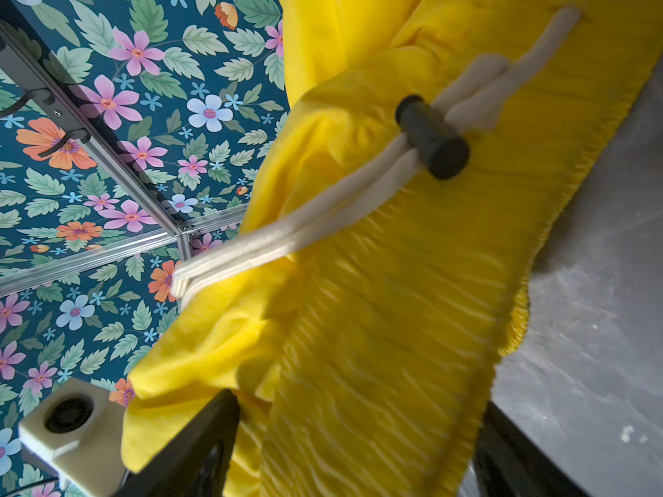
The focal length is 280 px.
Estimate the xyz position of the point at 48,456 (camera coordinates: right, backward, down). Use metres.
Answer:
(-0.161, -0.173, 0.111)

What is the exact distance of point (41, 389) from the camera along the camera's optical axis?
29.09 inches

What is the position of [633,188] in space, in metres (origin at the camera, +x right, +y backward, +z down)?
(0.116, -0.099, -0.022)

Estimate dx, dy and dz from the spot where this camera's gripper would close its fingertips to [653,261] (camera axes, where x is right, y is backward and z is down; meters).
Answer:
(0.120, -0.004, -0.043)

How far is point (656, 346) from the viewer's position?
0.355ft

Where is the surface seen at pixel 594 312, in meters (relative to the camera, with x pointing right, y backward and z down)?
(0.128, -0.128, 0.029)

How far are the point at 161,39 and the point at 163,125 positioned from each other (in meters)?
0.165

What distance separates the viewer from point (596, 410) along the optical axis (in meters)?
0.143

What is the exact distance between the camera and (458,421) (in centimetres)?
6.2

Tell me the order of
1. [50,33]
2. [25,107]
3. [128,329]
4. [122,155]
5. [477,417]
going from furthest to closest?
[128,329] → [122,155] → [25,107] → [50,33] → [477,417]

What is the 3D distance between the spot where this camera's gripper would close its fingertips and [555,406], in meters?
0.162

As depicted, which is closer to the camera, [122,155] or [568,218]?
[568,218]

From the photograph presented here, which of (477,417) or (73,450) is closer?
(477,417)

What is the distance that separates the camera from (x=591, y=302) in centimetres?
12.8

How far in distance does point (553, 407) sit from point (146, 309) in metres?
0.925

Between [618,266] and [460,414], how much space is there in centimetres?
11.0

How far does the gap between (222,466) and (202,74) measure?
61.7cm

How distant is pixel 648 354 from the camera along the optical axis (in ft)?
0.367

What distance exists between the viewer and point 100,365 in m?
0.762

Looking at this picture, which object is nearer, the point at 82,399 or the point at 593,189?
the point at 593,189

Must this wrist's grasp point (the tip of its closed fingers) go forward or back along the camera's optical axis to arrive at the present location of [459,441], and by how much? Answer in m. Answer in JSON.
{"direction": "back", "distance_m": 0.033}

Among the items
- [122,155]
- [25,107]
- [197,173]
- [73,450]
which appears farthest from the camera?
[197,173]

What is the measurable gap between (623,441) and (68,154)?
832 millimetres

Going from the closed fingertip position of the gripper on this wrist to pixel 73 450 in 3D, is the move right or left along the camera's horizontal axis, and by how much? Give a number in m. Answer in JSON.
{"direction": "left", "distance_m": 0.158}

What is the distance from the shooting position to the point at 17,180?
579 mm

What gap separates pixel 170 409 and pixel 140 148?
67.2 cm

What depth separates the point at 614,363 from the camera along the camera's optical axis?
127 millimetres
